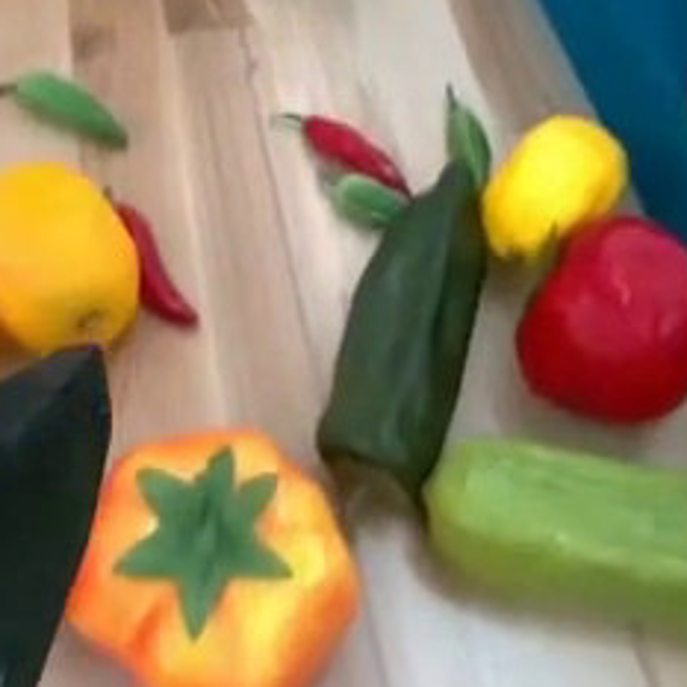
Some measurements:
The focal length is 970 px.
### Assuming the lens faces south, is the dark green cucumber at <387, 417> west or east of the orange pepper at <216, 579>?
A. west B. east
A

### Would pushing the dark green cucumber toward the orange pepper at <216, 579> send it rightward in this image?
A. yes B. no
B

